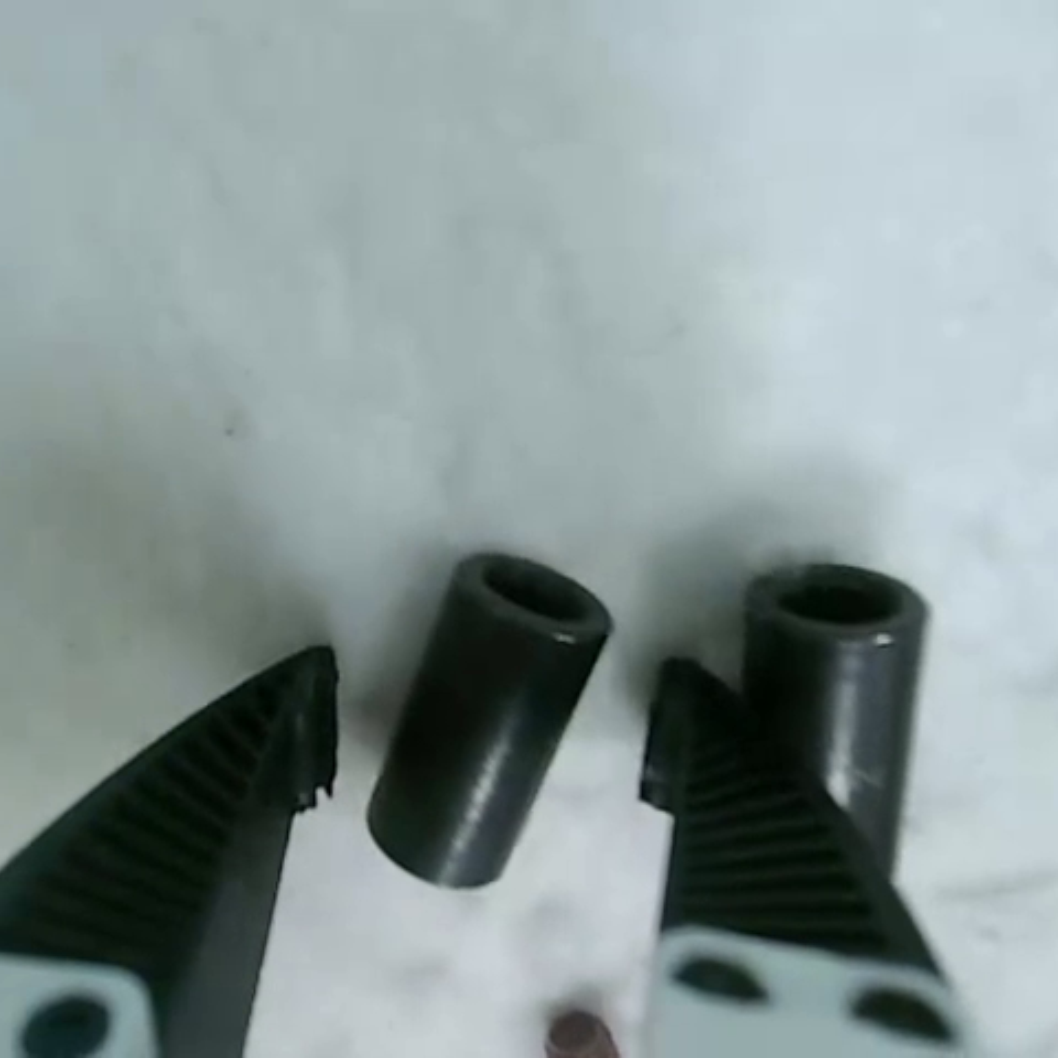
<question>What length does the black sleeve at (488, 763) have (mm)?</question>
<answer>Best guess, 40 mm.</answer>
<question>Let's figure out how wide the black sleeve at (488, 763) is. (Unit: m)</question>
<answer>Close to 0.019 m.</answer>
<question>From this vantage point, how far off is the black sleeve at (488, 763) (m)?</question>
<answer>Close to 0.115 m.</answer>
